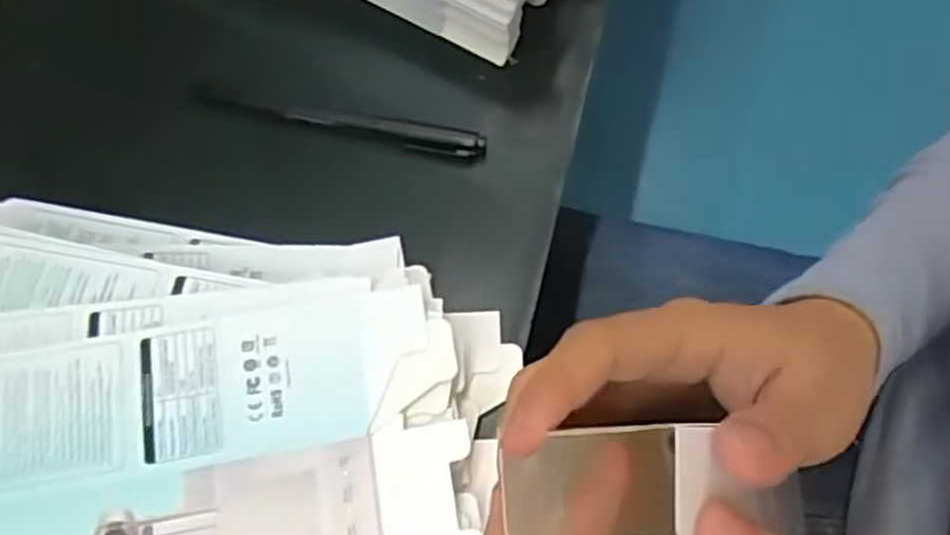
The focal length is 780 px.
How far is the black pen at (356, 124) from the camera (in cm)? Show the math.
Edge pixels: (190, 96), (486, 150)
Actual span across the line of sight ~ 14.9 cm
Span in the image = sqrt((486 - 190)**2 + (150 - 96)**2) = 301 px
Distance = focal length * actual span / span in the image = 780 * 14.9 / 301 = 38.6 cm
